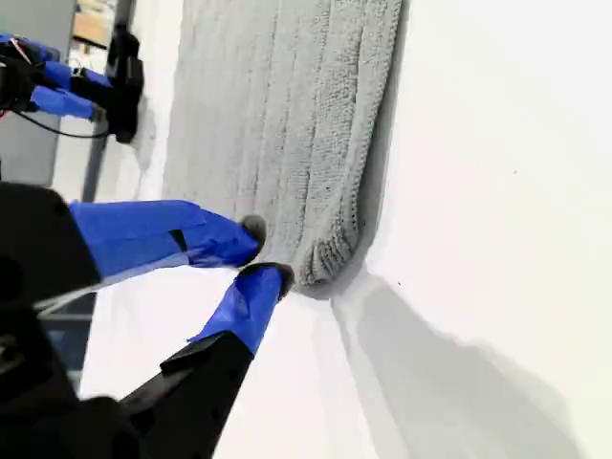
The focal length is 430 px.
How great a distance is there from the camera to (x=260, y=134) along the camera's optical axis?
0.737 feet

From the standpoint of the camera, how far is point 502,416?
0.098 meters

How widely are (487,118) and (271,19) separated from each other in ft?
0.507

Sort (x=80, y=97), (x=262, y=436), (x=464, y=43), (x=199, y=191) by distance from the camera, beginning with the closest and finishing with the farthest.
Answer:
(x=464, y=43)
(x=262, y=436)
(x=199, y=191)
(x=80, y=97)

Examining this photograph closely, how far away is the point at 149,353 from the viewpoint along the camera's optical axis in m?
0.378

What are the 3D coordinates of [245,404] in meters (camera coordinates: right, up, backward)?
(-0.031, -0.084, -0.207)

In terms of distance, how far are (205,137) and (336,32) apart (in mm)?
162

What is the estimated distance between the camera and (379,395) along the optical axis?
0.133 m

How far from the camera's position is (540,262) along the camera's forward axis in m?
0.095

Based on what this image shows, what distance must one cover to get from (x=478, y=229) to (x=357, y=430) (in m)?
0.076

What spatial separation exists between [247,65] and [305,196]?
4.45 inches

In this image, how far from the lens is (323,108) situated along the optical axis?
174mm

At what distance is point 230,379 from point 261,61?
18.4 cm

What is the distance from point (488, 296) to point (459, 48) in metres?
0.068

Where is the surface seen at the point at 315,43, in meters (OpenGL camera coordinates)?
(0.002, 0.079, -0.184)

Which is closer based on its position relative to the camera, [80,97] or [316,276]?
[316,276]

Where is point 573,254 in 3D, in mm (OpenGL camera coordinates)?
(54, -5, -89)

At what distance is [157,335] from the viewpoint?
0.364 meters

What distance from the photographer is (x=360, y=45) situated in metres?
0.156

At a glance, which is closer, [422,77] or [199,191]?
[422,77]

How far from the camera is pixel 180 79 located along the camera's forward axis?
0.389 m

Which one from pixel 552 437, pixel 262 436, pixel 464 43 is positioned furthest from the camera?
pixel 262 436

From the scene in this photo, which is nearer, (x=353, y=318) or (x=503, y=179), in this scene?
(x=503, y=179)
